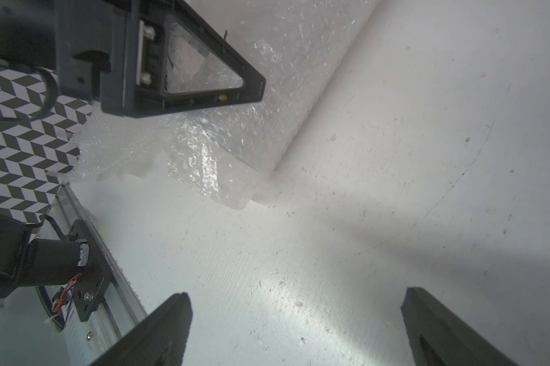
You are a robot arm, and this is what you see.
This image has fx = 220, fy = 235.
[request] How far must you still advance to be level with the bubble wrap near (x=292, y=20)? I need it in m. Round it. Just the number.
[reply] 0.16
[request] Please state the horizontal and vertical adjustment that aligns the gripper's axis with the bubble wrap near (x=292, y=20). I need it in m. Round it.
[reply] right 0.01 / up 0.11
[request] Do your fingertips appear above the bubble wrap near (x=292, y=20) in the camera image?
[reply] no
